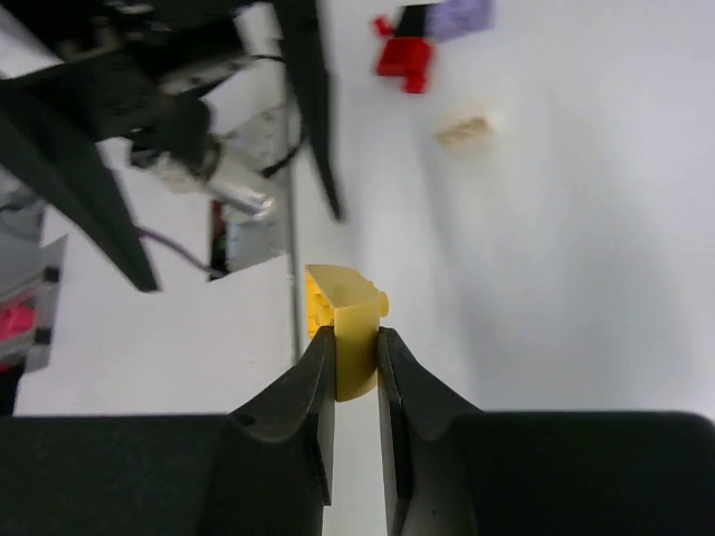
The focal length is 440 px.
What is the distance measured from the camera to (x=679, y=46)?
32.2 cm

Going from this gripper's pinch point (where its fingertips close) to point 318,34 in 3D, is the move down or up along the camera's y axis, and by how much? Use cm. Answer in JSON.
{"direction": "up", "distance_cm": 10.8}

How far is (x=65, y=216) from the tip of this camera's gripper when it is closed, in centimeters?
12.3

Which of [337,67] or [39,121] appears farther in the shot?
[337,67]

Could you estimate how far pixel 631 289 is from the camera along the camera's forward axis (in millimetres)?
301

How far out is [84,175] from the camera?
0.570 ft

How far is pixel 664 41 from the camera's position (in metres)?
0.329

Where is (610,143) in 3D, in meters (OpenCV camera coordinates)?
(0.186, -0.099, 0.332)

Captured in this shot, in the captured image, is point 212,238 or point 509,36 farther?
point 212,238

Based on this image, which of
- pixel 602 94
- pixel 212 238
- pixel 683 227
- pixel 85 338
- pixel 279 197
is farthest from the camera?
pixel 85 338

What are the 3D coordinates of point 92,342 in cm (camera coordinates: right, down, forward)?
(-40.7, 10.2, 64.8)

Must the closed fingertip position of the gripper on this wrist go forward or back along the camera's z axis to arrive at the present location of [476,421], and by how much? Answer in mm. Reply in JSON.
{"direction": "back", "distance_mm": 113}

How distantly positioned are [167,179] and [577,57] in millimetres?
386

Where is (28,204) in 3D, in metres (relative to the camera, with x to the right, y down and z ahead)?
(-0.874, -0.178, 1.125)

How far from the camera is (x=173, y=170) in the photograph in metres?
0.412

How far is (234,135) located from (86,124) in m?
0.398

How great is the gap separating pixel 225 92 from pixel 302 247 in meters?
0.298

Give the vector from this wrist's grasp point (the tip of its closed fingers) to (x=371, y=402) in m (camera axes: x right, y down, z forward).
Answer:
(0.008, 0.092, 0.237)

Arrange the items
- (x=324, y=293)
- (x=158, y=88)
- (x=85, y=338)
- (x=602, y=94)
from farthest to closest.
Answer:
(x=85, y=338)
(x=602, y=94)
(x=158, y=88)
(x=324, y=293)

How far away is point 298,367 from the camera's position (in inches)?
4.12

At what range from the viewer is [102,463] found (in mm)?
32

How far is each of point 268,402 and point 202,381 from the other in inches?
18.08

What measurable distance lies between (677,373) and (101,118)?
0.353 meters

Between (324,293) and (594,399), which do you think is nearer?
(324,293)

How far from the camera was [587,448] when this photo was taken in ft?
0.107

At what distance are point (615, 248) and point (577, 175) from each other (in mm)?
65

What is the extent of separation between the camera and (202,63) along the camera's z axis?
19.7 centimetres
